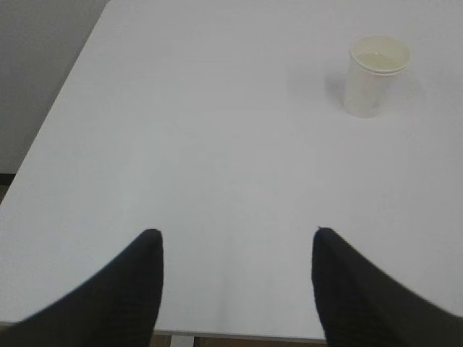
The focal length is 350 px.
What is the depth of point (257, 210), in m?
0.41
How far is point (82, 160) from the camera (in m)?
0.46
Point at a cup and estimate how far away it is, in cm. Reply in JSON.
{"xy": [375, 76], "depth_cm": 42.4}
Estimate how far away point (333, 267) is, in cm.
9.8
